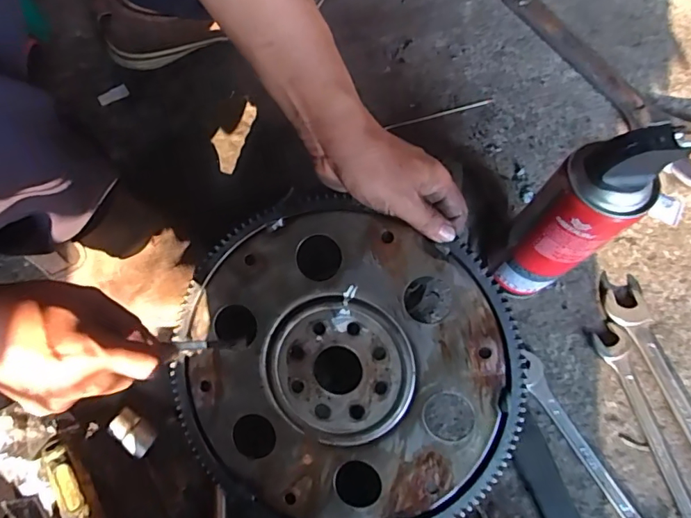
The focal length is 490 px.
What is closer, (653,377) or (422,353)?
(422,353)

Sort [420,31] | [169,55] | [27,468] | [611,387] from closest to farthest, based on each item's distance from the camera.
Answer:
[27,468] < [611,387] < [169,55] < [420,31]

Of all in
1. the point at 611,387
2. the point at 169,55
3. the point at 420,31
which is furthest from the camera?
the point at 420,31

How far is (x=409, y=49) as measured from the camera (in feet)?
2.12

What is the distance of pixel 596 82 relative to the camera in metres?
0.64

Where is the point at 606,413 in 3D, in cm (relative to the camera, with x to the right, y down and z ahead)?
(24.3, 14.3, 50.2)

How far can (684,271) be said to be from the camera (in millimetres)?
559

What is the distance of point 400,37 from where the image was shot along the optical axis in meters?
0.65

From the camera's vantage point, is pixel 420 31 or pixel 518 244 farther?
pixel 420 31

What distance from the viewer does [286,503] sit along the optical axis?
0.44m

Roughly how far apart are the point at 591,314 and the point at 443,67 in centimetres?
34.9

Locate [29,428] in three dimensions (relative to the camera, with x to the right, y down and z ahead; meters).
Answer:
(-0.283, 0.151, 0.429)

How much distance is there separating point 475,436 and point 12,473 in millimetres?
390

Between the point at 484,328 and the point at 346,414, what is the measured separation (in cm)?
13.8

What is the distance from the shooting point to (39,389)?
0.31 meters

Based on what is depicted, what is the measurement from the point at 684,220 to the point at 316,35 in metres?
0.48

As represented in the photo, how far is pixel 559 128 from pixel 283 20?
1.377 ft

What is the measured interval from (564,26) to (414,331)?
49.2 centimetres

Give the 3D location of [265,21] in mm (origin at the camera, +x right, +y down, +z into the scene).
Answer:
(-56, -164, 322)

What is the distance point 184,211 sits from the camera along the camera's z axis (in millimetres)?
537

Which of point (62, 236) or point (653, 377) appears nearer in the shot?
point (62, 236)

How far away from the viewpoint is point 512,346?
413mm

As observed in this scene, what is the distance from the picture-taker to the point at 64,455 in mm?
410
